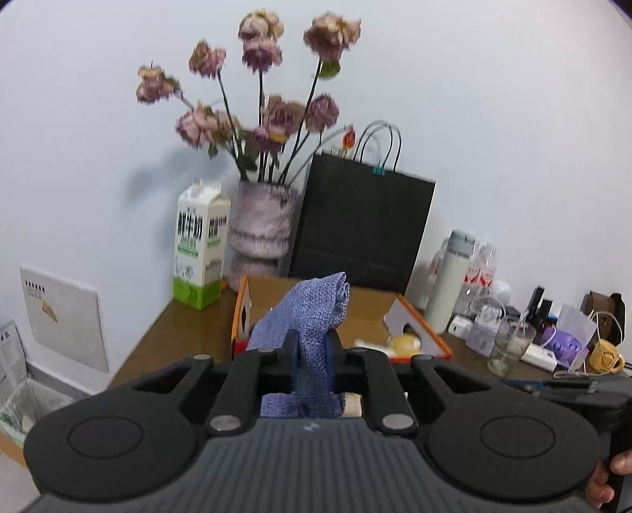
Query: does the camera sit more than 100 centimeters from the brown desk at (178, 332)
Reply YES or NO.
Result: NO
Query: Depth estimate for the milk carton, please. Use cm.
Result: 47.2 centimeters
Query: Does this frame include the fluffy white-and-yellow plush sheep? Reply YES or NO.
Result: NO
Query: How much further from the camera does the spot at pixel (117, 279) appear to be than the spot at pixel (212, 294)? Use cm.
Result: 16.4 centimeters
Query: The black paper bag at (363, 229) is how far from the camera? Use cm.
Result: 58.2 centimeters
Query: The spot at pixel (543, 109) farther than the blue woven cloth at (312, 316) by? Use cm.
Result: 45.7 centimeters
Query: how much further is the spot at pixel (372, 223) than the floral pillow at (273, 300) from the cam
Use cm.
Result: I don't see the floral pillow anywhere in the frame.
